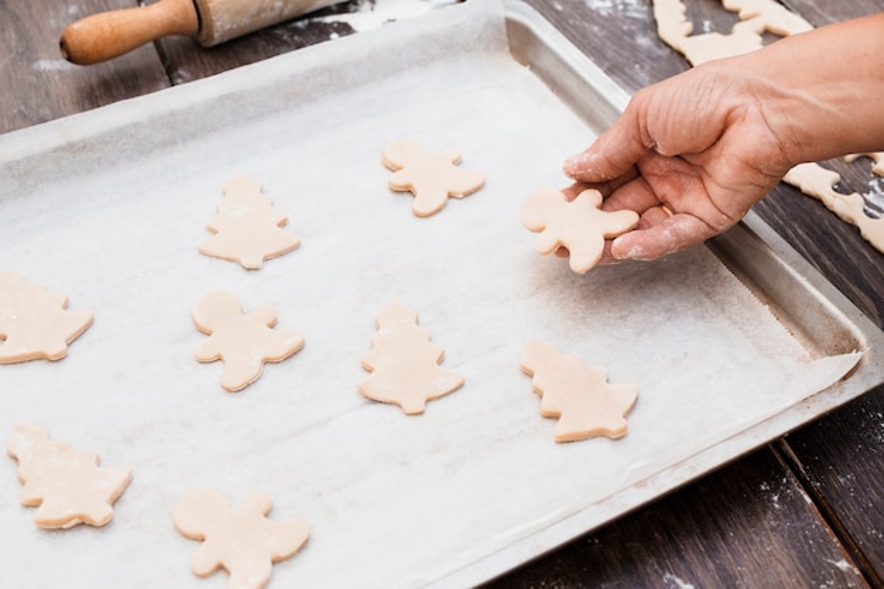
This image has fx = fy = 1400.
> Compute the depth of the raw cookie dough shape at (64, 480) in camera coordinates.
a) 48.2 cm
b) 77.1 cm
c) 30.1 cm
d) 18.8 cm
b) 77.1 cm
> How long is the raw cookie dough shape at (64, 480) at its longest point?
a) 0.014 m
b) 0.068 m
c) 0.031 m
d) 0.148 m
b) 0.068 m
